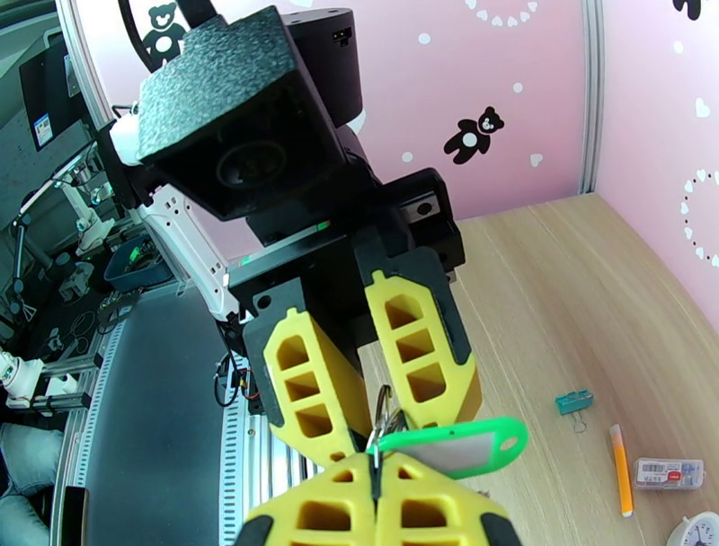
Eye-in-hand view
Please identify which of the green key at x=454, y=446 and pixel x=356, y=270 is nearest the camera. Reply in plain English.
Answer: That's the green key at x=454, y=446.
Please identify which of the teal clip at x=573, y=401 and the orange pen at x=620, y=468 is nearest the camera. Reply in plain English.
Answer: That's the orange pen.
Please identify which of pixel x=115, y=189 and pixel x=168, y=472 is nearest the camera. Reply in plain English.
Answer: That's pixel x=115, y=189.
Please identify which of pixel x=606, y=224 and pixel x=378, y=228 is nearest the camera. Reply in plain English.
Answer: That's pixel x=378, y=228.
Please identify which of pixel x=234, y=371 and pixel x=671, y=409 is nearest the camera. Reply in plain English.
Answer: That's pixel x=671, y=409.
